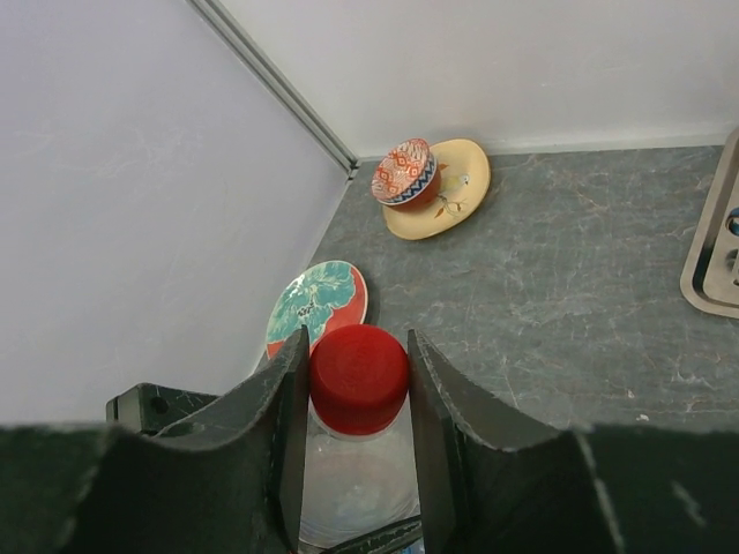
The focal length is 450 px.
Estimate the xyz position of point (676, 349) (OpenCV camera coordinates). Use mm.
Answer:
(323, 75, 467)

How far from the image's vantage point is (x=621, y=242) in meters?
0.554

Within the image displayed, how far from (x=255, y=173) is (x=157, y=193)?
0.191m

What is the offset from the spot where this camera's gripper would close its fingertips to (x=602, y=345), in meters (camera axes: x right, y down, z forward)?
(0.269, 0.056, 0.361)

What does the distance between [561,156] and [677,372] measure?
0.352m

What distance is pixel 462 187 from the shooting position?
740 millimetres

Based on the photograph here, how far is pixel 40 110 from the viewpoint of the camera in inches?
23.79

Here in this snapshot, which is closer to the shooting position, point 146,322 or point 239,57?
point 146,322

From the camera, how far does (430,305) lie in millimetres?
675

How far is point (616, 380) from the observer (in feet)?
1.592

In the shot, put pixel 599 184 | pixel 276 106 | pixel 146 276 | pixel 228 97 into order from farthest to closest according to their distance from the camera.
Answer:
pixel 276 106
pixel 228 97
pixel 146 276
pixel 599 184

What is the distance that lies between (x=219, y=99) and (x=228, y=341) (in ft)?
1.439

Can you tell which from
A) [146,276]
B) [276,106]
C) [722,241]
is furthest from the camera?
[276,106]

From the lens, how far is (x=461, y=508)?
6.9 cm

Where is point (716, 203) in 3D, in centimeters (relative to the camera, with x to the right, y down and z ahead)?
(39.4, -8.4, 50.4)

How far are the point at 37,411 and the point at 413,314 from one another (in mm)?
566

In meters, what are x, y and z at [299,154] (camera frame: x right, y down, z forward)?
(-0.139, -0.254, 0.925)

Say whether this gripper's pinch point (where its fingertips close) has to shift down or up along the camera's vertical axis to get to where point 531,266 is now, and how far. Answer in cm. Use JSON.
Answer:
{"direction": "up", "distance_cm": 3.7}

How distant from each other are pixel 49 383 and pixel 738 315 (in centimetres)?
86.7

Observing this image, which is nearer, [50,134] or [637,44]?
[637,44]

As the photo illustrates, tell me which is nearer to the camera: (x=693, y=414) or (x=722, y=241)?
(x=693, y=414)

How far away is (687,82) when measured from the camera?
529 mm

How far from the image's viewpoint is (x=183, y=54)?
0.731m

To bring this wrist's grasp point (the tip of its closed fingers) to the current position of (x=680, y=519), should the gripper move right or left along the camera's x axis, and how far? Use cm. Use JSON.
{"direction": "right", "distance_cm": 2.3}

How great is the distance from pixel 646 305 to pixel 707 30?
11.69 inches

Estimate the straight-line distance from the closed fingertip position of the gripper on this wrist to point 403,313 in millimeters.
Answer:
551

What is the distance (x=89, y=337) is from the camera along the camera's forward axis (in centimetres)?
68.4
